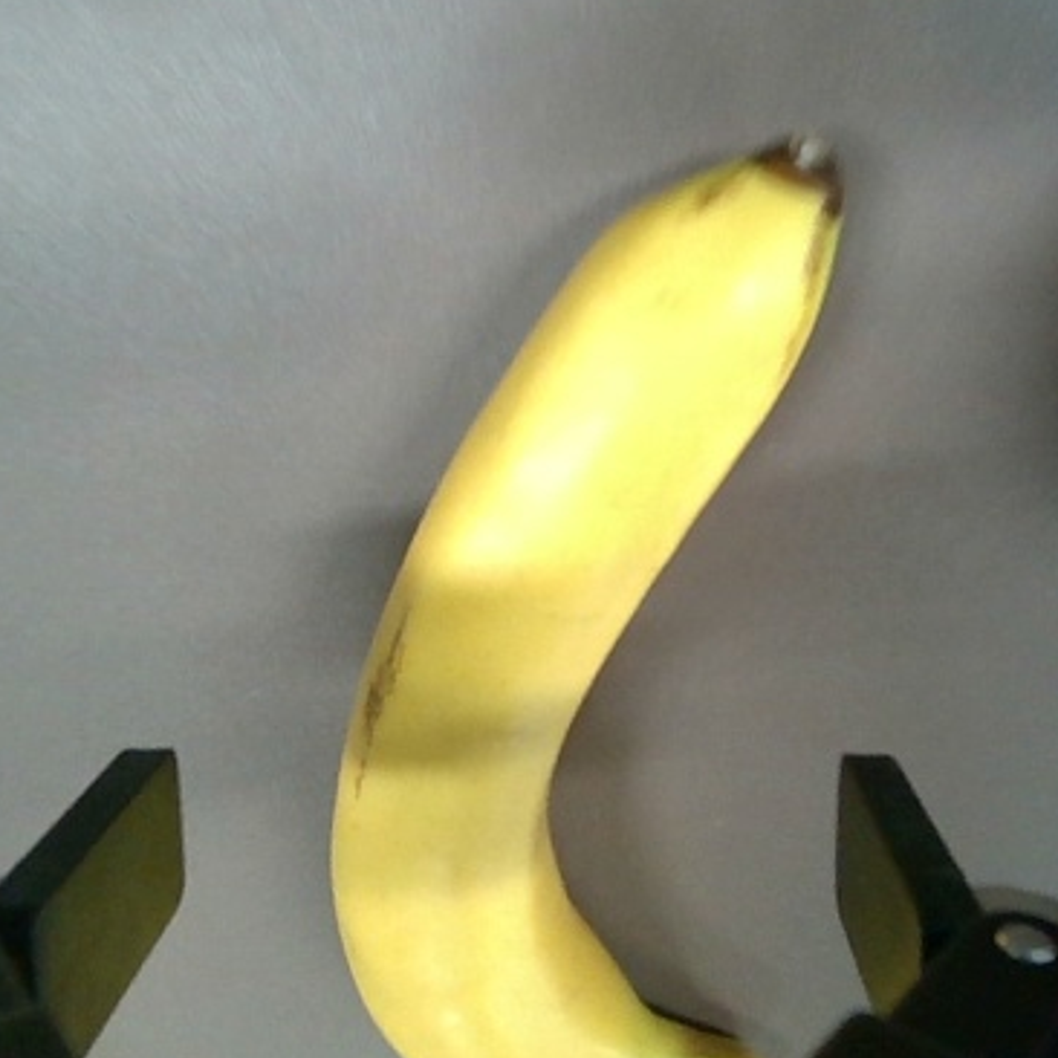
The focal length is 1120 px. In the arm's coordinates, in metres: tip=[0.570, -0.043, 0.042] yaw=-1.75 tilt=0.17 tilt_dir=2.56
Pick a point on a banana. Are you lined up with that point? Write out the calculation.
Banana: at (544, 666)
Going straight down, the gripper lands at: (517, 770)
Offset right in the image ≈ 0.006 m
Offset up in the image ≈ 0.019 m
Image right, in the arm's axes = (cos(yaw), sin(yaw)) = (cos(-1.75), sin(-1.75)) = (-0.178, -0.984)
Image up, in the arm's axes = (-sin(yaw), cos(yaw)) = (0.984, -0.178)
Move = offset right * image right + offset up * image up = 0.006 * (-0.178, -0.984) + 0.019 * (0.984, -0.178) = (0.018, -0.009) m
New position = tip + move = (0.570, -0.043) + (0.018, -0.009) = (0.588, -0.052) m
Length of the move = sqrt(0.018^2 + (-0.009)^2) = 0.02012 m
Lined up (within 0.02 m)? 0.02012 >= 0.02, so no
